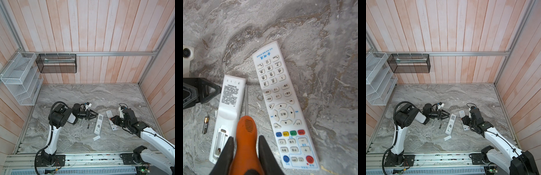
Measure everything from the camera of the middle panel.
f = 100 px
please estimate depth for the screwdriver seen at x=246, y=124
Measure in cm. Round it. 10 centimetres.
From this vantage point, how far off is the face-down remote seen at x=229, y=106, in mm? 188 millimetres.
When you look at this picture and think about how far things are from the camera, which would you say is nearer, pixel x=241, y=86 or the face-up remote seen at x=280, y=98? The face-up remote seen at x=280, y=98.
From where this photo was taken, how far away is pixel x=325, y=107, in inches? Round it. 6 inches.
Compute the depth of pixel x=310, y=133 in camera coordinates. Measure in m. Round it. 0.17 metres.
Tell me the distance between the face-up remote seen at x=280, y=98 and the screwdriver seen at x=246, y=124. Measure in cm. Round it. 8 centimetres.
